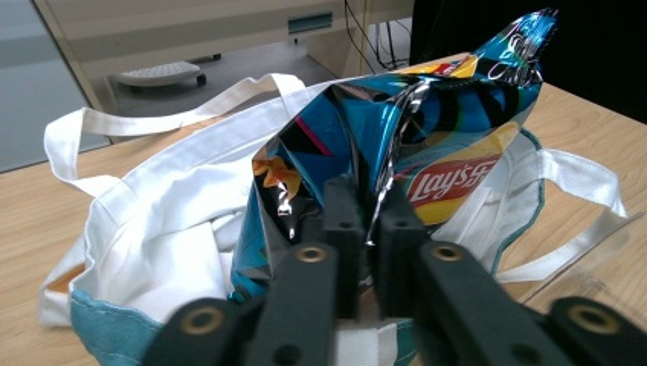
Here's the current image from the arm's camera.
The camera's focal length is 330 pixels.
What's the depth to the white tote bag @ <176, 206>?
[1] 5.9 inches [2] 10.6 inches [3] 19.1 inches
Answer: 2
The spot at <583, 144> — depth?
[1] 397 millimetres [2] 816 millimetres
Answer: 1
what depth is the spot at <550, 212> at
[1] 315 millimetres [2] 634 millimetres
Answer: 1
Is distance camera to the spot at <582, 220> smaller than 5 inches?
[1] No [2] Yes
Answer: 1
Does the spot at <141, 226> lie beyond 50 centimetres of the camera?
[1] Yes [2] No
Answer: 2
